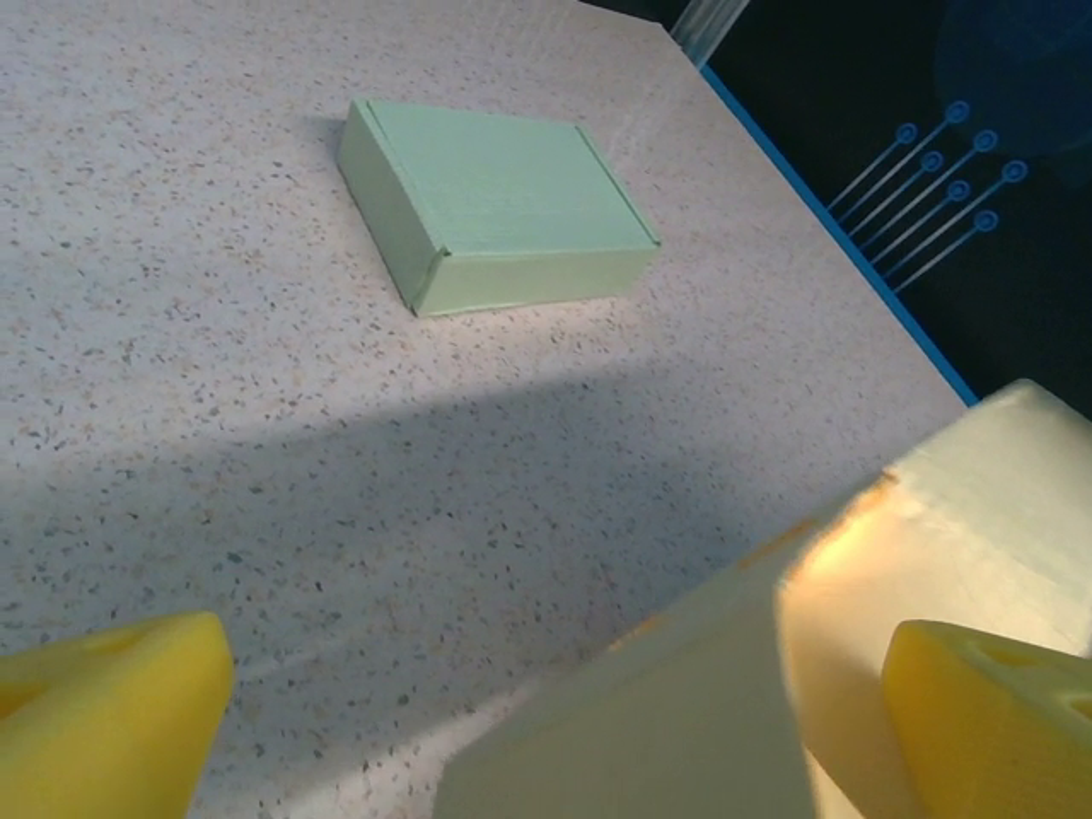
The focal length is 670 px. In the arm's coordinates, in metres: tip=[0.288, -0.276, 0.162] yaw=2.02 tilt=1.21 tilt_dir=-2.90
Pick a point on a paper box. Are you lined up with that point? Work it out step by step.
Paper box: at (737, 707)
Going straight down, the gripper lands at: (311, 803)
Gap right in the image ≈ 0.014 m
Gap up in the image ≈ -0.010 m (as if seen from straight overhead; perspective puts the point's pixel above the landing spot)
Image right, in the arm's axes = (cos(yaw), sin(yaw)) = (cos(2.02), sin(2.02)) = (-0.434, 0.901)
Image up, in the arm's axes = (-sin(yaw), cos(yaw)) = (-0.901, -0.434)
Move = gap right * image right + gap up * image up = 0.014 * (-0.434, 0.901) + (-0.010) * (-0.901, -0.434) = (0.003, 0.017) m
Target = tip + move = (0.288, -0.276) + (0.003, 0.017) = (0.291, -0.259) m
Length of the move = sqrt(0.003^2 + 0.017^2) = 0.017 m
Lined up (within 0.02 m)? 0.017 < 0.02, so yes
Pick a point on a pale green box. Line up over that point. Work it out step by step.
Pale green box: at (490, 212)
Going straight down, the gripper lands at: (311, 803)
Gap right in the image ≈ 0.019 m
Gap up in the image ≈ 0.247 m
Image right, in the arm's axes = (cos(yaw), sin(yaw)) = (cos(2.02), sin(2.02)) = (-0.434, 0.901)
Image up, in the arm's axes = (-sin(yaw), cos(yaw)) = (-0.901, -0.434)
Move = gap right * image right + gap up * image up = 0.019 * (-0.434, 0.901) + 0.247 * (-0.901, -0.434) = (-0.231, -0.090) m
Target = tip + move = (0.288, -0.276) + (-0.231, -0.090) = (0.057, -0.366) m
Length of the move = sqrt((-0.231)^2 + (-0.090)^2) = 0.248 m
Already lined up (within 0.02 m)? 0.248 >= 0.02, so no
